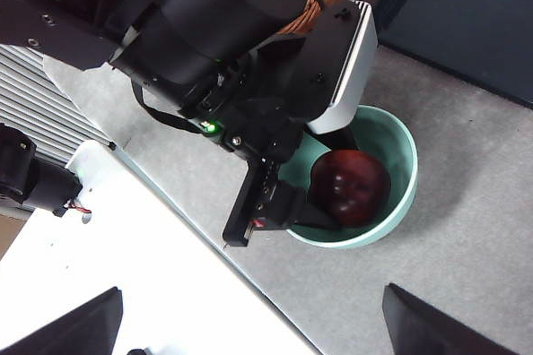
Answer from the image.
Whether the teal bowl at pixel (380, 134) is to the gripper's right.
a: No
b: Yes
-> b
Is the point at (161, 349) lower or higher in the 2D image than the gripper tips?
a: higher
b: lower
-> b
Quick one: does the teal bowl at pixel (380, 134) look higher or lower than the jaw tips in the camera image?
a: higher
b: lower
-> a
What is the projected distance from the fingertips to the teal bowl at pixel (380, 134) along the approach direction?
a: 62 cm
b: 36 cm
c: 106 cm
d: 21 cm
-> d
